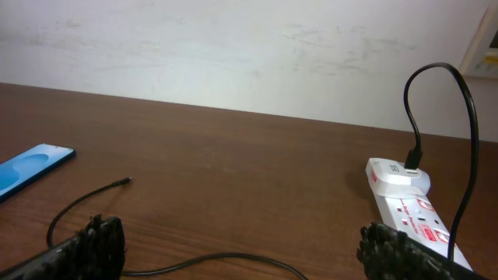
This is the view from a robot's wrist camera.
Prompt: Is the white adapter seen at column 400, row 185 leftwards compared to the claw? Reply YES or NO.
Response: NO

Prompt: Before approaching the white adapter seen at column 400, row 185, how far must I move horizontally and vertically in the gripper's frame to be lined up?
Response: right 19.9 cm, down 12.0 cm

